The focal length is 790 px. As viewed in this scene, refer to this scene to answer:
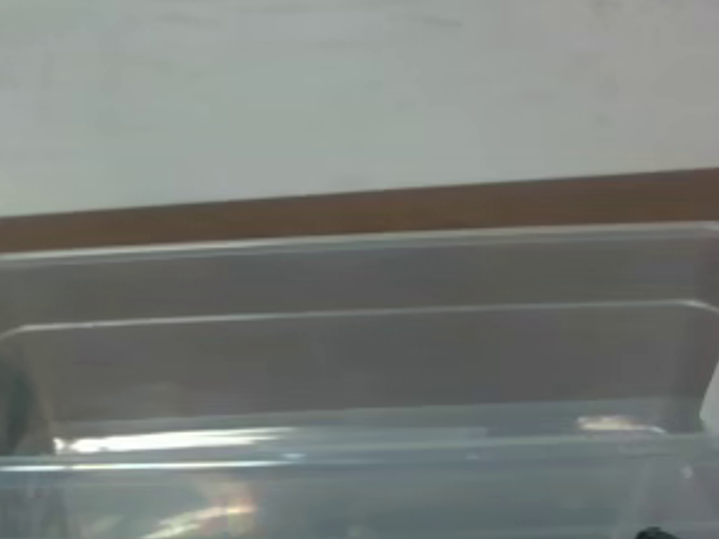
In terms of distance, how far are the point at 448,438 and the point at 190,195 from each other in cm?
33.9

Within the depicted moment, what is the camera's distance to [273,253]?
320 mm

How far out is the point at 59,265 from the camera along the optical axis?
0.306 m

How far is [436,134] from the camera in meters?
0.644

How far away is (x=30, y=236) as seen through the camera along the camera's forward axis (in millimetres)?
564

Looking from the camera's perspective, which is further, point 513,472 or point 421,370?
point 421,370

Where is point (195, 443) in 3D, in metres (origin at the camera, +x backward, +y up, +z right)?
(-0.359, -0.081, -0.077)

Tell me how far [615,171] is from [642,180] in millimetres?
22

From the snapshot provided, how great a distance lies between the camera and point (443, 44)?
613mm

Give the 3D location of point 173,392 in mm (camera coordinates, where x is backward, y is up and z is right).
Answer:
(-351, -56, -85)

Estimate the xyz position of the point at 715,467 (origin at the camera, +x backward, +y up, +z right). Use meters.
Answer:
(-0.233, -0.055, 0.096)

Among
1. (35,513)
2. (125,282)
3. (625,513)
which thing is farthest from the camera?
(125,282)

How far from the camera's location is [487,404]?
0.378m

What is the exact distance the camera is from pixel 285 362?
351 mm

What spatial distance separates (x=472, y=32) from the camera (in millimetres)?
613

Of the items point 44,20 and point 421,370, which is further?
point 44,20

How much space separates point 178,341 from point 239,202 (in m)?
0.305

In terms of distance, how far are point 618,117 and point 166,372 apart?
0.462 m

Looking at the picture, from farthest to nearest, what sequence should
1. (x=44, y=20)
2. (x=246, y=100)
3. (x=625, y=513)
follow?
(x=246, y=100) > (x=44, y=20) > (x=625, y=513)

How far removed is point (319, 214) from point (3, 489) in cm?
42.8

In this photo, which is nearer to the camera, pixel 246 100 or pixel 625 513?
pixel 625 513

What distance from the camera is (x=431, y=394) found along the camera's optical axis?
0.372 metres

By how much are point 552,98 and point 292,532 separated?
1.639ft
